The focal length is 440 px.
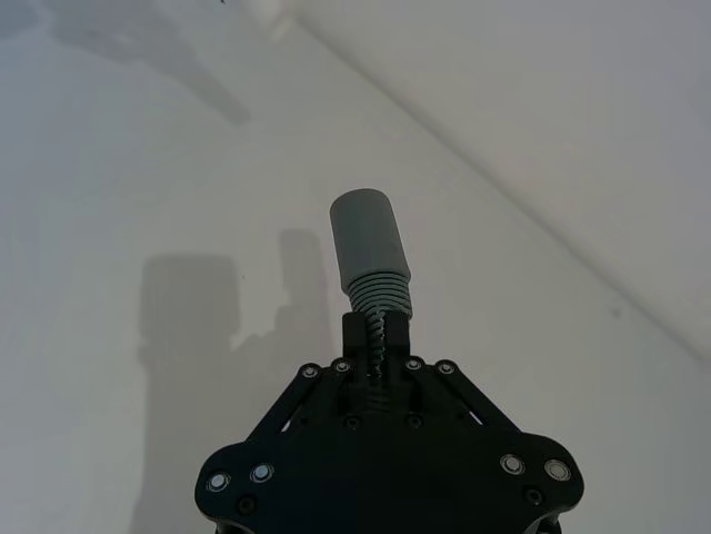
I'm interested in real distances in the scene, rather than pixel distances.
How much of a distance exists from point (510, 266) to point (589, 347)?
0.296ft

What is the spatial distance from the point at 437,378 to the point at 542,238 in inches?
11.75

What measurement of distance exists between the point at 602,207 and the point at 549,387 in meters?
0.204

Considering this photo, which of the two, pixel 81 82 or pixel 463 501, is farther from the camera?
pixel 81 82

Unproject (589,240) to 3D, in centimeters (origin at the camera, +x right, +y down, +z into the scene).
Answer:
(22.7, -2.6, 42.5)

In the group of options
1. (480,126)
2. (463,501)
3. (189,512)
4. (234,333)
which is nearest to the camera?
(463,501)

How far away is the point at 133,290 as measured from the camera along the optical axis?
0.260 m

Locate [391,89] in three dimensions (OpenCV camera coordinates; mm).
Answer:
(35, -184, 451)

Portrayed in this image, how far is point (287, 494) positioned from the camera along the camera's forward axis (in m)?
0.101

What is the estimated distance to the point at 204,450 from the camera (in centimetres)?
22.9

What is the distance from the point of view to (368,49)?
0.444m

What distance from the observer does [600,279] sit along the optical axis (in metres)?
0.399

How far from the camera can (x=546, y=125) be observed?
1.350 feet

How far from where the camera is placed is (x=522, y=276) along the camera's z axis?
1.201ft

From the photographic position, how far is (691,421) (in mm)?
353

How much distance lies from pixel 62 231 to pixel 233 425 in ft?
0.511

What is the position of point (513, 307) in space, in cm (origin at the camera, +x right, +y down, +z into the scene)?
(12.4, 3.2, 34.6)

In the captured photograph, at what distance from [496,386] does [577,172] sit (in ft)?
0.784

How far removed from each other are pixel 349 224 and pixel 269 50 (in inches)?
11.66

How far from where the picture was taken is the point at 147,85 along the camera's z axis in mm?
334

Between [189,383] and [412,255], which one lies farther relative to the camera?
[412,255]

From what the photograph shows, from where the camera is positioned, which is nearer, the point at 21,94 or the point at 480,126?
the point at 21,94

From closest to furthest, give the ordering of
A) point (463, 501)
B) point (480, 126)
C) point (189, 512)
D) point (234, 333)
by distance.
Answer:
point (463, 501) → point (189, 512) → point (234, 333) → point (480, 126)
